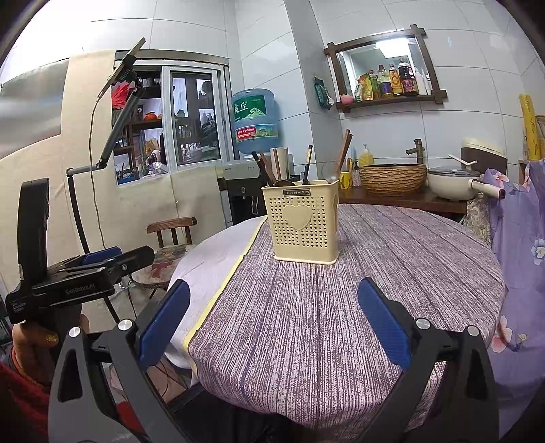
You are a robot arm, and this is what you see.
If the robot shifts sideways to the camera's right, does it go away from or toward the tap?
toward
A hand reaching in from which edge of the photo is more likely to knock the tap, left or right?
right
